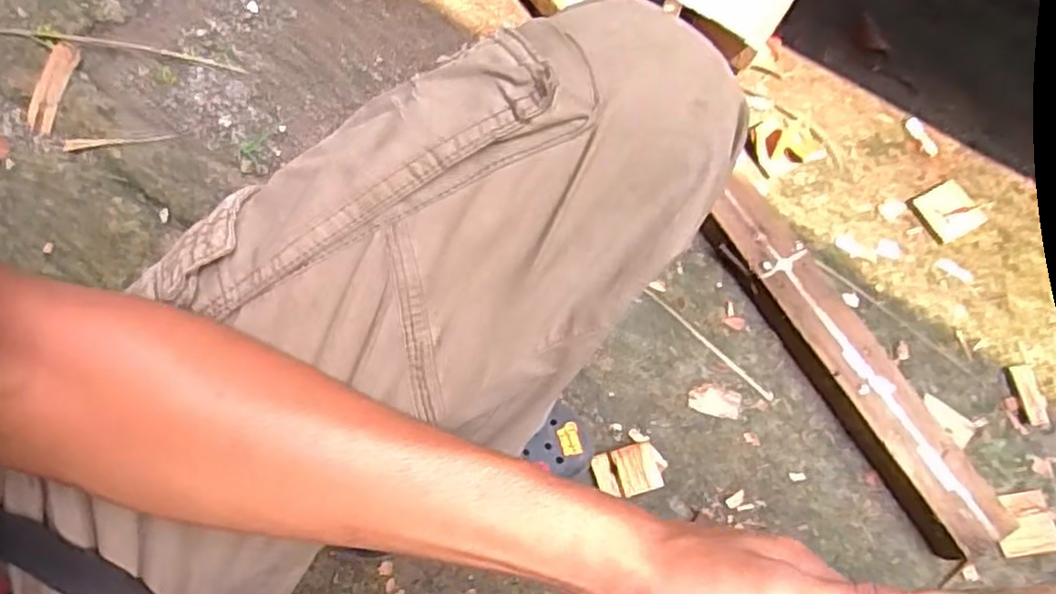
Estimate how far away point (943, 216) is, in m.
0.804
